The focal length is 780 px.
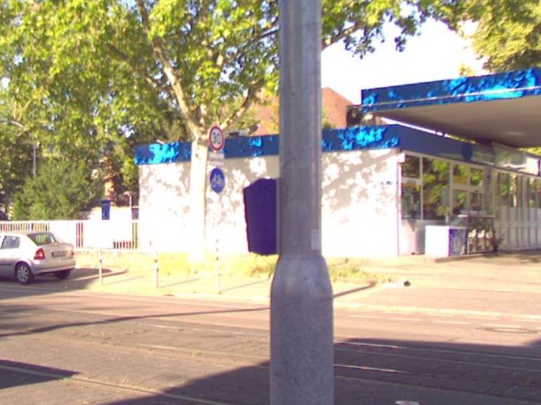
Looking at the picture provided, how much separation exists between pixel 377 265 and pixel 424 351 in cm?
1481

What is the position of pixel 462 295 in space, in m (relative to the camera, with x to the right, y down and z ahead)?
(3.74, 1.85, 16.96)

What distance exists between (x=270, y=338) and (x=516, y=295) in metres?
8.75

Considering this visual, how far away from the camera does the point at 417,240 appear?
25580 millimetres

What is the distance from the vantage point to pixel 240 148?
26.5 m

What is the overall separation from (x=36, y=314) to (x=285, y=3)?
414 inches

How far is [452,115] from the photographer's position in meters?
26.3

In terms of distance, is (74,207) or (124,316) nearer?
(124,316)

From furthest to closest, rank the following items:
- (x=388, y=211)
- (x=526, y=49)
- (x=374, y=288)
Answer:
(x=526, y=49), (x=388, y=211), (x=374, y=288)

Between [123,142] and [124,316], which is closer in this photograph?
[124,316]

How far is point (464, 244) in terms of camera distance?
26.2m

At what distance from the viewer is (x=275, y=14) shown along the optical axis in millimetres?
1944

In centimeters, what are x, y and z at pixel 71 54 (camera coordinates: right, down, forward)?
(-494, -361, 1892)

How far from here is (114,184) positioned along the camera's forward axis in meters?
70.3

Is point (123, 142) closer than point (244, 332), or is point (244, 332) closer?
point (244, 332)

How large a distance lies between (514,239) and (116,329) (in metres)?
28.7

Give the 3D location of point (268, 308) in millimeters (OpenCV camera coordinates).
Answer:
(-81, 1936, 14813)

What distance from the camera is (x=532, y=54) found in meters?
56.4

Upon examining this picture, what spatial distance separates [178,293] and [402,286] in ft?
16.3

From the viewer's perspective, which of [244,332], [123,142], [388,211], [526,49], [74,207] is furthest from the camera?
[123,142]

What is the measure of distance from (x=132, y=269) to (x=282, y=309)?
334 inches

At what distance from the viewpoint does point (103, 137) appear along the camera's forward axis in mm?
56764

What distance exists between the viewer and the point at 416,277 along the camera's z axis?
66.1 feet
